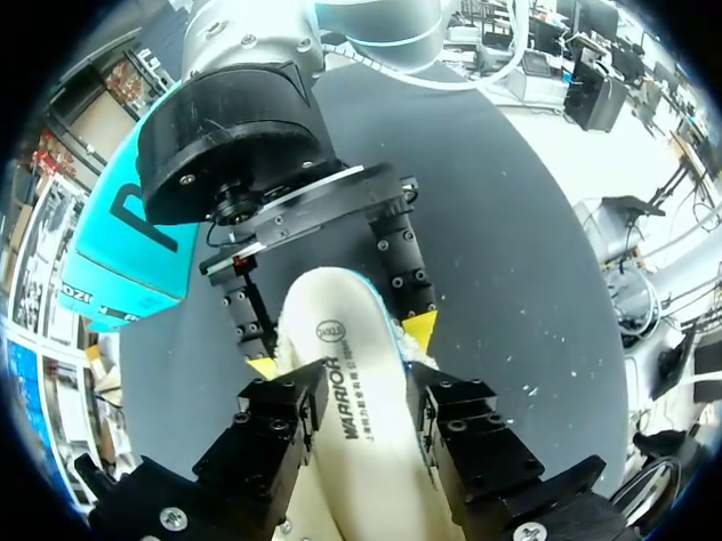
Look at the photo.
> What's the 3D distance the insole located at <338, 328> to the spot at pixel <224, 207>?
8.0cm
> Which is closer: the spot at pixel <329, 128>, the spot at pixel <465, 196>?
The spot at pixel <465, 196>
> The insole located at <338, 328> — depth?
12.1cm
